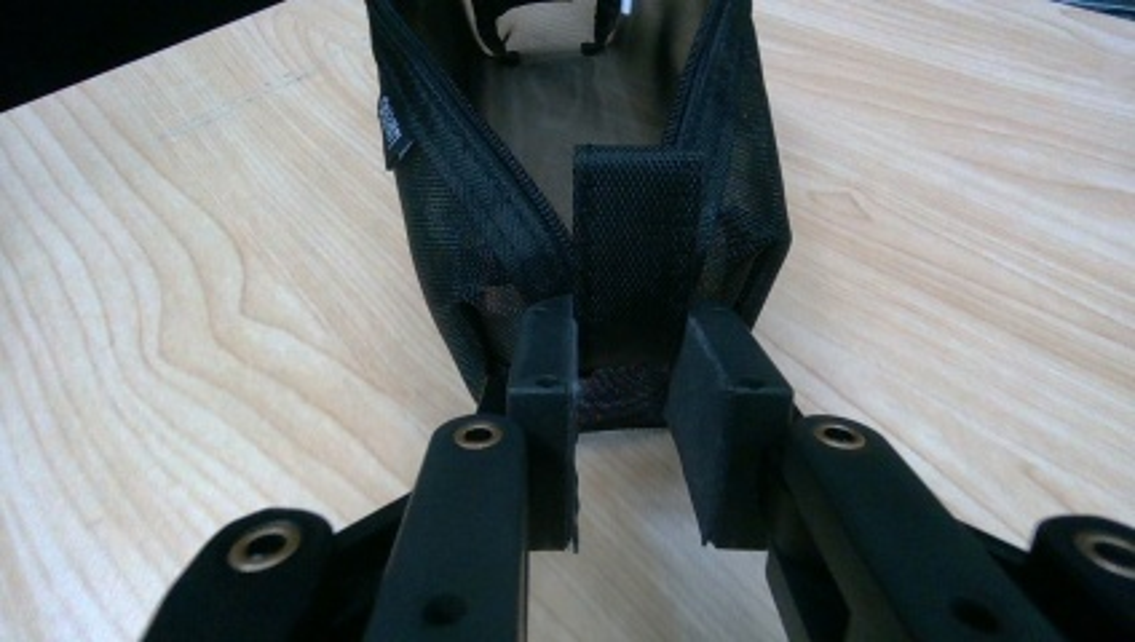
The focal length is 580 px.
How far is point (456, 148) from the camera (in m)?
0.099
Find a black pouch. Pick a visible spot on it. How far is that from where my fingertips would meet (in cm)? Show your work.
Where the fingertips would meet: at (612, 354), depth ≈ 11.2 cm
Black pouch: at (617, 220), depth ≈ 8.3 cm
Forward = object depth − fingertip depth = 8.3 − 11.2 = -2.9 cm
Right of the fingertips ≈ -0.2 cm
Down from the fingertips ≈ -2.1 cm
Straight-line distance = √(forward² + right² + down²) = √((-2.9)² + (-0.2)² + (-2.1)²) = 3.6 cm
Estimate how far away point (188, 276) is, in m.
0.193
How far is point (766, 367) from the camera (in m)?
0.078
